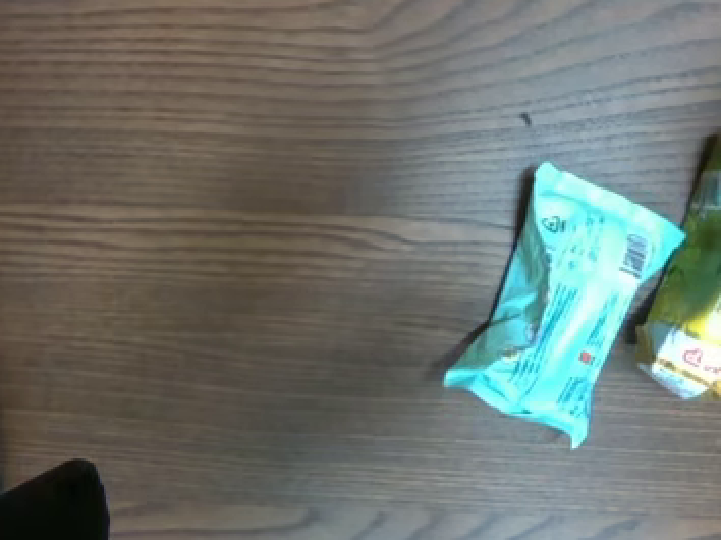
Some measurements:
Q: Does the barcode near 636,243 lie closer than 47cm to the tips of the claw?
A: yes
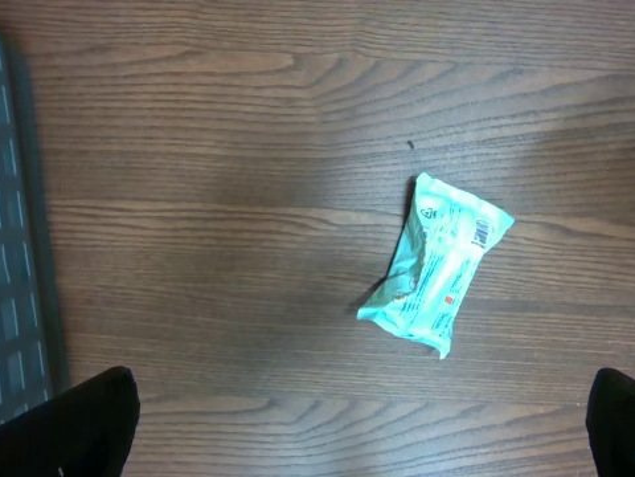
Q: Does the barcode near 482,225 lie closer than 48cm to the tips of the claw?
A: yes
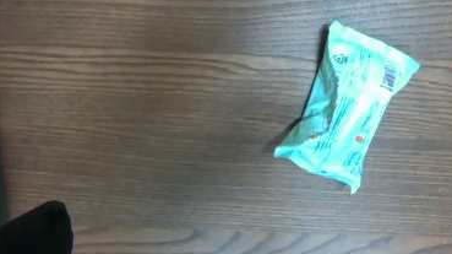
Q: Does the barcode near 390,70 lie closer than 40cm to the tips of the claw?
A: yes
